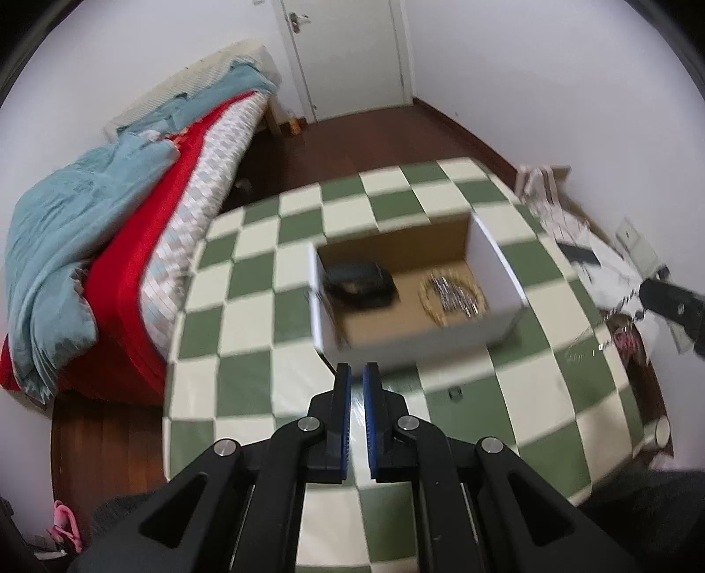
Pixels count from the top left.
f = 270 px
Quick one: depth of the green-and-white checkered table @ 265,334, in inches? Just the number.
12.1
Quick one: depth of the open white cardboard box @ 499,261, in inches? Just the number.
9.0
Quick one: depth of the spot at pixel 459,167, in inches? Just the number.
17.4
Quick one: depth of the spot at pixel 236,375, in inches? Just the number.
11.1
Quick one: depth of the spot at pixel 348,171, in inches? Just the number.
52.2
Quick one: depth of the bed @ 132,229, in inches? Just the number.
18.1
